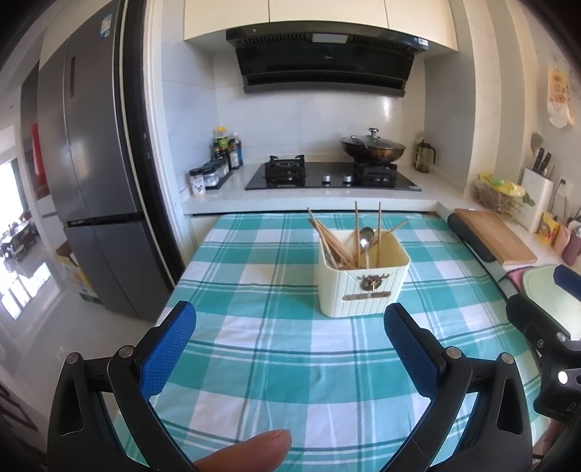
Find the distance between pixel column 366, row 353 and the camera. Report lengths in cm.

34.2

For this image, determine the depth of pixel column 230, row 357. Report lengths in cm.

34.8

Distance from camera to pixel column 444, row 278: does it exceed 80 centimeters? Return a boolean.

false

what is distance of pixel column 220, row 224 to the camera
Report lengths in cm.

76.1

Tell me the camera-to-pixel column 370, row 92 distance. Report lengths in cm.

101.4

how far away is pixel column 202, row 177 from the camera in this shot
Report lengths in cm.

82.6

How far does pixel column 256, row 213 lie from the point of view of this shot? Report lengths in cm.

81.1

